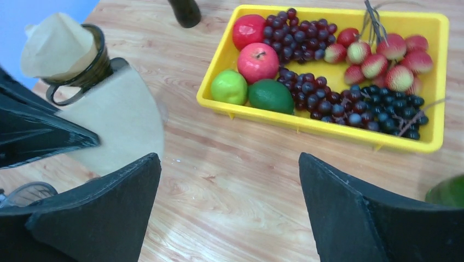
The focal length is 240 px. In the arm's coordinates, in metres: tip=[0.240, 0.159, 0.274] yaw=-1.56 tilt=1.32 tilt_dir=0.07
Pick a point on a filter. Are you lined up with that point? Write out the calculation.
Filter: pixel (117, 117)
Going straight down, the gripper lands at: (264, 208)
Offset right in the picture ≈ -0.094 m
Offset up in the picture ≈ 0.047 m
Picture right, in the arm's axes = (cos(yaw), sin(yaw)) = (cos(-1.56), sin(-1.56)) = (0.011, -1.000)
Picture up, in the arm's axes = (-sin(yaw), cos(yaw)) = (1.000, 0.011)
Move = offset right × picture right + offset up × picture up = -0.094 × (0.011, -1.000) + 0.047 × (1.000, 0.011) = (0.046, 0.095) m
Target = tip + move = (0.240, 0.159) + (0.046, 0.095) = (0.286, 0.254) m
Length of the move = √(0.046² + 0.095²) = 0.106 m
Lined up (within 0.02 m)? 0.106 ≥ 0.02, so no
